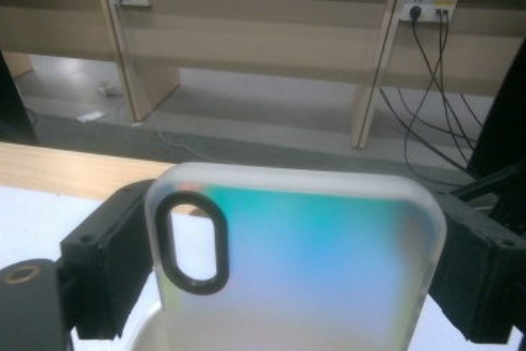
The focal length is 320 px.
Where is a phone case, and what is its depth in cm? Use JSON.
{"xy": [329, 237], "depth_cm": 7.1}
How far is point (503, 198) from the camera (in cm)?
105.8
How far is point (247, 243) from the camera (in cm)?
7.3
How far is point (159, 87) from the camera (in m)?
1.886
